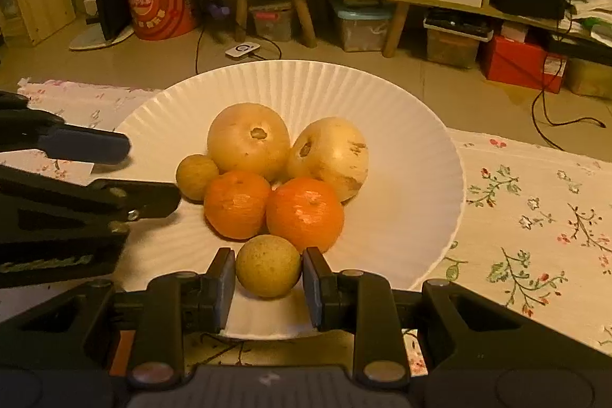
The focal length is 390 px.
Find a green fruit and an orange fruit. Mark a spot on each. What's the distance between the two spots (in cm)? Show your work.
Green fruit: pixel (269, 259), depth ~ 14.0 cm
Orange fruit: pixel (304, 212), depth ~ 18.2 cm
Gap in the image plane ~ 2.1 cm
Depth gap = 18.2 - 14.0 = 4.2 cm
Total distance = sqrt(gap in the image plane**2 + depth gap**2) = sqrt(2.1**2 + 4.2**2) = 4.7 cm
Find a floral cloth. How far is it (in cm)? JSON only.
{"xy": [583, 245], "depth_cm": 18.2}
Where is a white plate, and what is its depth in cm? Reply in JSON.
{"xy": [401, 223], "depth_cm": 18.9}
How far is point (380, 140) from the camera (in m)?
0.240
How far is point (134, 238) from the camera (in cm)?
19.2
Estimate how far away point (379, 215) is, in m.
0.202
